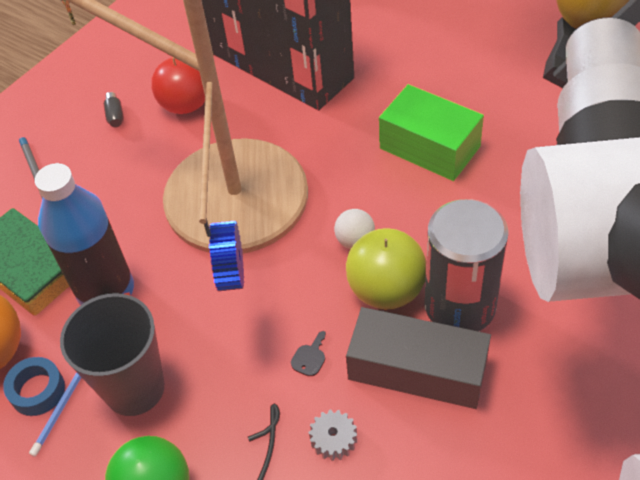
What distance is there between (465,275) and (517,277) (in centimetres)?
13.3

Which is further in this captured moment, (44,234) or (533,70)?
(533,70)

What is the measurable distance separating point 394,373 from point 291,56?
0.38 m

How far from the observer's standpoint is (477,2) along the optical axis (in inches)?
43.12

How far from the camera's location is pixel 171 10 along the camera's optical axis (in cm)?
112.7

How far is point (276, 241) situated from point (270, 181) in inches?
2.74

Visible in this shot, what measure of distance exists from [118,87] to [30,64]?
3.800 feet

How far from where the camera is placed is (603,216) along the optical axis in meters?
0.54

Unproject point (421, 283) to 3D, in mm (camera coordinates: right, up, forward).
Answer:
(92, -39, 804)

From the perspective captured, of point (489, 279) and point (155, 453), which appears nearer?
point (155, 453)

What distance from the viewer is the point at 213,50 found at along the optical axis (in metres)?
1.06

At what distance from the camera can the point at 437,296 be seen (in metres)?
0.78

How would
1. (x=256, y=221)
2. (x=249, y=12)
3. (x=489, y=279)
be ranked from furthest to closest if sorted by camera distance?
1. (x=249, y=12)
2. (x=256, y=221)
3. (x=489, y=279)

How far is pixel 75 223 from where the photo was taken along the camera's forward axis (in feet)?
2.49

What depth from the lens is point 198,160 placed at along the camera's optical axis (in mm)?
949

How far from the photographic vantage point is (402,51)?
1051mm

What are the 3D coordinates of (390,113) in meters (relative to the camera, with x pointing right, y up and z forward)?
(0.073, 0.131, 0.922)
